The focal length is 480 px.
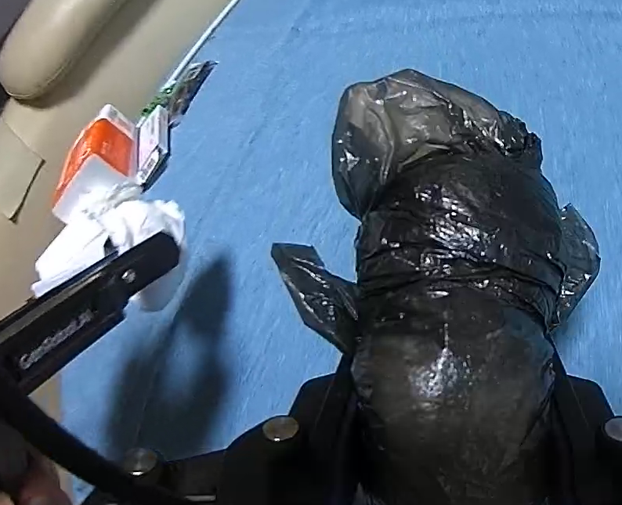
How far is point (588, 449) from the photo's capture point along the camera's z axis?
2.67 inches

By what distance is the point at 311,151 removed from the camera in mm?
308

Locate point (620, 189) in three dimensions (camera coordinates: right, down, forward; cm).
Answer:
(11.9, -2.3, 15.8)

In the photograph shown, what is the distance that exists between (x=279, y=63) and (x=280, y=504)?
16.15 inches

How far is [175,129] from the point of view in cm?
51.3

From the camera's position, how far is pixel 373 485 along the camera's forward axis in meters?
0.088

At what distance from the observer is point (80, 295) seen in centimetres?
18.4

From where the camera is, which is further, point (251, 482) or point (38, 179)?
point (38, 179)

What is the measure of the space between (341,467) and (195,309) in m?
0.248

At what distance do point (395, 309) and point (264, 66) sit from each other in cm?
39.3

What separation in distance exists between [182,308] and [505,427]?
0.894 ft

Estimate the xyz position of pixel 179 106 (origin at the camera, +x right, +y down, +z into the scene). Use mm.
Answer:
(-164, -166, 542)

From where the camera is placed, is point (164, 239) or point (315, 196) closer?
point (164, 239)

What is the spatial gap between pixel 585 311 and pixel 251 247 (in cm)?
20.2

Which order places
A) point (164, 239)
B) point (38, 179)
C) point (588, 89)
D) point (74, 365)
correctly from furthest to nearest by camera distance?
point (38, 179), point (74, 365), point (164, 239), point (588, 89)

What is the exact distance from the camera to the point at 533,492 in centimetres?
7.8

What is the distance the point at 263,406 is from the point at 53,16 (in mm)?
648

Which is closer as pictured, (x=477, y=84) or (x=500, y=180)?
(x=500, y=180)

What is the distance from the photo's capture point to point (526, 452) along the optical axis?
78 mm

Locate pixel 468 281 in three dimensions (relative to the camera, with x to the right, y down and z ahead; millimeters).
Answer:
(33, 6, 97)

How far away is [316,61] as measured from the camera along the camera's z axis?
373 mm

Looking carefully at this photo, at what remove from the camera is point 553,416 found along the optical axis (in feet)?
0.272

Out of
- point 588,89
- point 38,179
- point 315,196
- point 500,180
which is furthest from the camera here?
point 38,179
